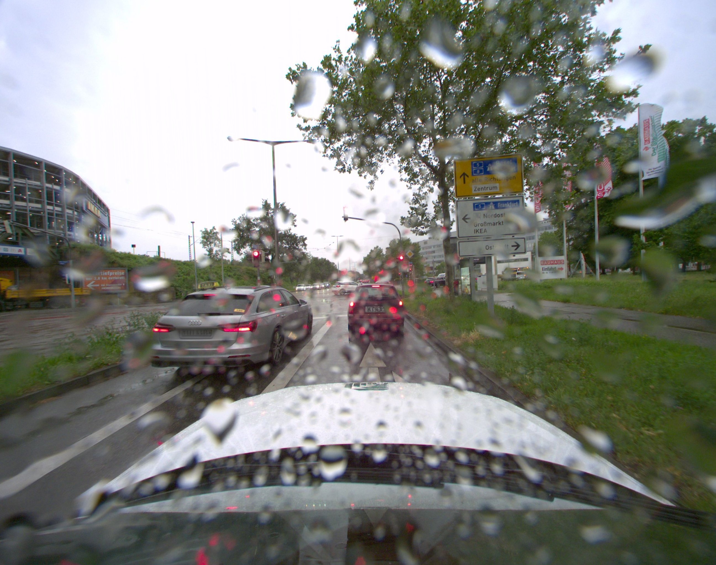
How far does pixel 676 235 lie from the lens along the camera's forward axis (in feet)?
28.0

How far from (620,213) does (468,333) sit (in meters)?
42.2

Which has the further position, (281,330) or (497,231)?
(497,231)

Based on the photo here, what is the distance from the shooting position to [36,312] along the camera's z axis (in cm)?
2214

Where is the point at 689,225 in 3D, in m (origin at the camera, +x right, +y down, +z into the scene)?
(9.44, -1.57, 7.76)

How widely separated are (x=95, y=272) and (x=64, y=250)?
3.66m

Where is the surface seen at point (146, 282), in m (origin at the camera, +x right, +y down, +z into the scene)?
(-26.47, 0.26, 32.80)

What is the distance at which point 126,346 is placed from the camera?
534cm

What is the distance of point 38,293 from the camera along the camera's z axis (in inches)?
930

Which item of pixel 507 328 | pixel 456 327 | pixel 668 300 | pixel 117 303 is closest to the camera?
pixel 507 328

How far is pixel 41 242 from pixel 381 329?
129 ft

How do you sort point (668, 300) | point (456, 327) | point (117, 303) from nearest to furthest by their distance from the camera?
point (456, 327), point (668, 300), point (117, 303)

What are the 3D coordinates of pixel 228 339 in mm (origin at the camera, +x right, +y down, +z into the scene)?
(-2056, 879, 4090)

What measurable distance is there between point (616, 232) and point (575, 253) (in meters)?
5.95

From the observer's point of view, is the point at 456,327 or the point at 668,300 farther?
the point at 668,300

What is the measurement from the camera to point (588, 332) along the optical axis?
591 centimetres

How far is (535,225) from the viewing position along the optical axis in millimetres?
7577

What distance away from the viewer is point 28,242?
26.6 meters

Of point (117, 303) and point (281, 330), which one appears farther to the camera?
point (117, 303)

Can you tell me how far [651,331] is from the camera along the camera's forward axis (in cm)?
633

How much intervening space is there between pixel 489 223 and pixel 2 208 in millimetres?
84706

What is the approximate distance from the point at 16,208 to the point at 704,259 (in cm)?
8976

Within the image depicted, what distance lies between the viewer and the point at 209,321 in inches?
162
